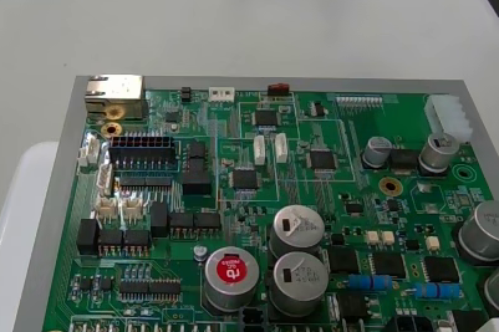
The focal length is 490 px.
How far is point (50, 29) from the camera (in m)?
0.535
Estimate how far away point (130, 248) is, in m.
0.183
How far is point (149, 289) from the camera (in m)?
0.174
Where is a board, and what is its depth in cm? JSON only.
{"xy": [76, 297], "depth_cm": 17.2}
